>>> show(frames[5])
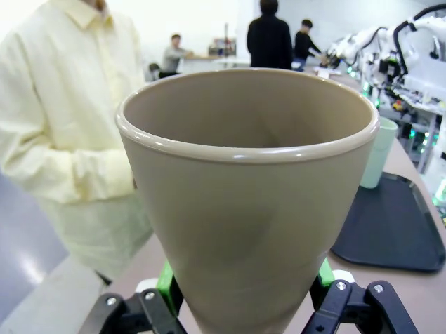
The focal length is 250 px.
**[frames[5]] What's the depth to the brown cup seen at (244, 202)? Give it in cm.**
Approx. 5.4 centimeters

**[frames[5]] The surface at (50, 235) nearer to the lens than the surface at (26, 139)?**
Nope

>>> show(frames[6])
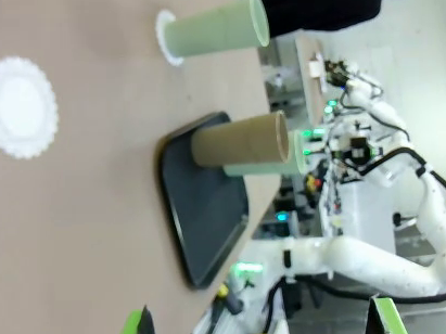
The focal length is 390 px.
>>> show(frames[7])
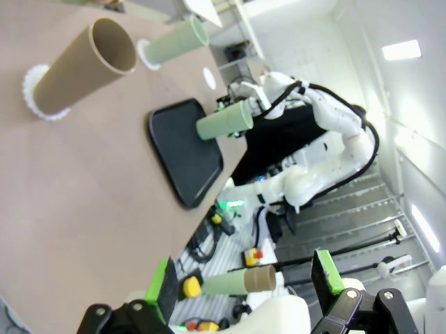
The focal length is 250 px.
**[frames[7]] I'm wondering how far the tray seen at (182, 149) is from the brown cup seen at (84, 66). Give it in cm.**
Approx. 44.1 centimeters

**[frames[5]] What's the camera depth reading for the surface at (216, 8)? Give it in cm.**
Approx. 372.1 centimeters

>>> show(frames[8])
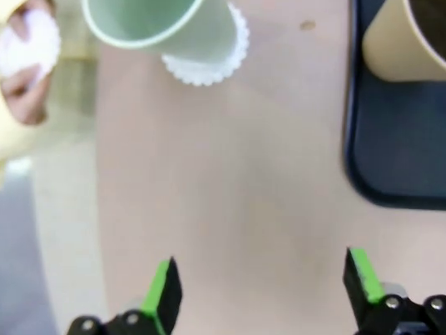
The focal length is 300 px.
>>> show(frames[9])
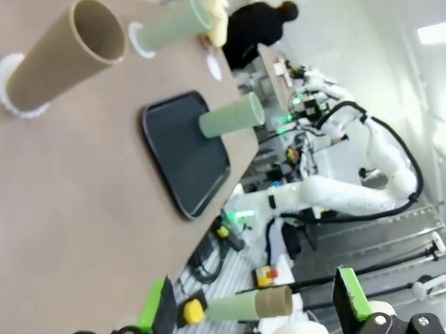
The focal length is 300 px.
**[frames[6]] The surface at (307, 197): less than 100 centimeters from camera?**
Nope

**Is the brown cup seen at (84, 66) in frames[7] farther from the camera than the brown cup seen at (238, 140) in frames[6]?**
Nope

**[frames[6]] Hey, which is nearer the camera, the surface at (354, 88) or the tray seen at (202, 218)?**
The tray seen at (202, 218)

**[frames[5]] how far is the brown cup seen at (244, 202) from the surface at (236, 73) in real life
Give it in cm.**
Approx. 7.3 centimeters

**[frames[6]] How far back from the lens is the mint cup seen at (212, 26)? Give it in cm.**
Approx. 60.6 centimeters

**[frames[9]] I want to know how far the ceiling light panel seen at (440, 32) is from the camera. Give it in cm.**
Approx. 229.9 centimeters

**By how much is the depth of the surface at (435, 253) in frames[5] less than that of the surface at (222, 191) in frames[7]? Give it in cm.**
86.4 centimeters

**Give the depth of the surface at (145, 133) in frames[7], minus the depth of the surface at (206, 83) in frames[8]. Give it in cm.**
23.5 centimeters

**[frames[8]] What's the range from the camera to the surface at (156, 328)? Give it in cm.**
Approx. 8.6 centimeters

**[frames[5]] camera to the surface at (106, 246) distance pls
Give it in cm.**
Approx. 61.9 centimeters

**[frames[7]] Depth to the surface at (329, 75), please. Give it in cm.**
Approx. 486.4 centimeters

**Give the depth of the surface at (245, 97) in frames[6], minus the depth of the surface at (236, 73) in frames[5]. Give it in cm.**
93.5 centimeters

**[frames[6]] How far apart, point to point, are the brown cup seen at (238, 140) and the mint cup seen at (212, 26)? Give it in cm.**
Approx. 19.0 centimeters

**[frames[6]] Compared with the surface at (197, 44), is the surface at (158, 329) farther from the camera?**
Nope

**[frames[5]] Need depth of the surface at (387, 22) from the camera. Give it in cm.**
Approx. 375.4 centimeters

